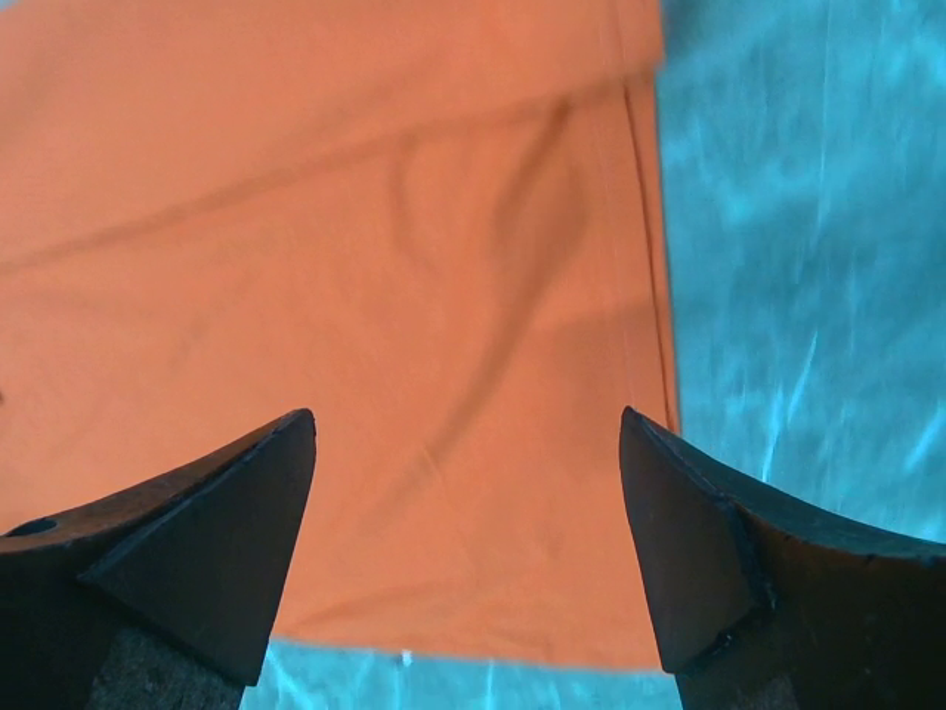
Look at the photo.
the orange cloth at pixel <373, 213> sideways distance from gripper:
41 millimetres left.
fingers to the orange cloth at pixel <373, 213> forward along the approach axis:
112 millimetres.
